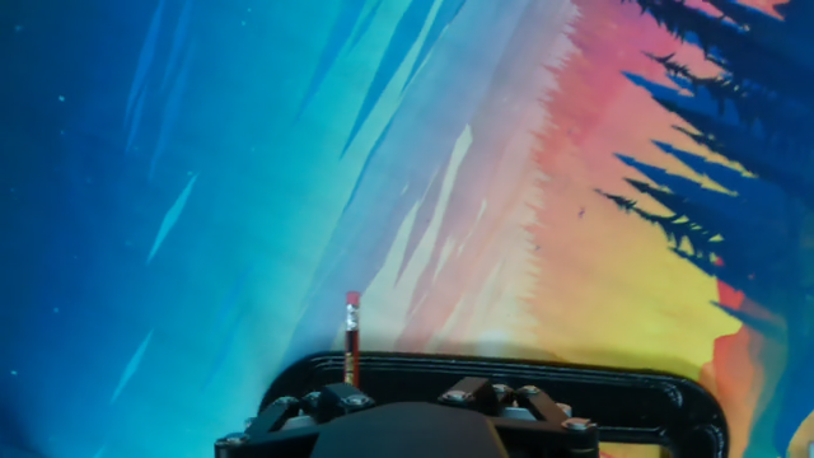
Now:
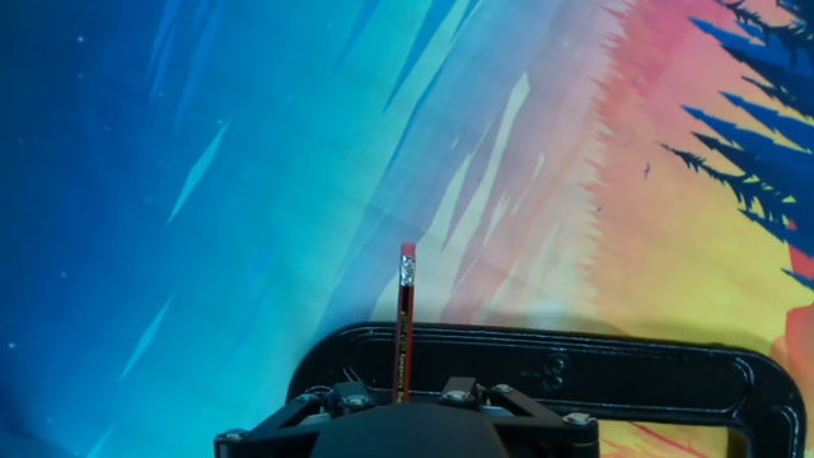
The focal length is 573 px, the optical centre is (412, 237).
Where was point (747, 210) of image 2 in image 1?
[676, 248]
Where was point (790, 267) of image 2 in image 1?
[718, 299]
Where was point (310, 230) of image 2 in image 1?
[275, 269]
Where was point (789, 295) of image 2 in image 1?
[716, 324]
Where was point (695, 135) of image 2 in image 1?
[627, 180]
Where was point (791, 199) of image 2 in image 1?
[719, 237]
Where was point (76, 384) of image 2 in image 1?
[70, 406]
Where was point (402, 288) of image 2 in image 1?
[349, 332]
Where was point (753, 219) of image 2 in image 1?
[683, 256]
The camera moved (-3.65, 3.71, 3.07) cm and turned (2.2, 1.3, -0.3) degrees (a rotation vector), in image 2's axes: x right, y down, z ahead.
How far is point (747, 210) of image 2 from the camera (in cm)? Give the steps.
Match in image 1: (676, 248)
Lens distortion: small
Corrected for the turn = (676, 248) rotated by (-2.2, -1.3, 0.3) degrees = (661, 271)
Shift in x = 661 − 747 = -86 px
Pixels from centre = 661 − 412 = 249 px
Depth = (focal length × move right − pixels from centre × move ahead) / shift = (573 × (-3.65) − 249 × 3.07) / (-86) = (-2091.45 − 764.43) / (-86) = -2855.88 / (-86) = 33.2 cm
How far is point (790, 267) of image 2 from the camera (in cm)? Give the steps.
Match in image 1: (718, 299)
Lens distortion: small
Corrected for the turn = (718, 299) rotated by (-2.2, -1.3, 0.3) degrees = (703, 322)
Shift in x = 703 − 790 = -87 px
Pixels from centre = 703 − 412 = 291 px
Depth = (focal length × move right − pixels from centre × move ahead) / shift = (573 × (-3.65) − 291 × 3.07) / (-87) = (-2091.45 − 893.37) / (-87) = -2984.82 / (-87) = 34.3 cm
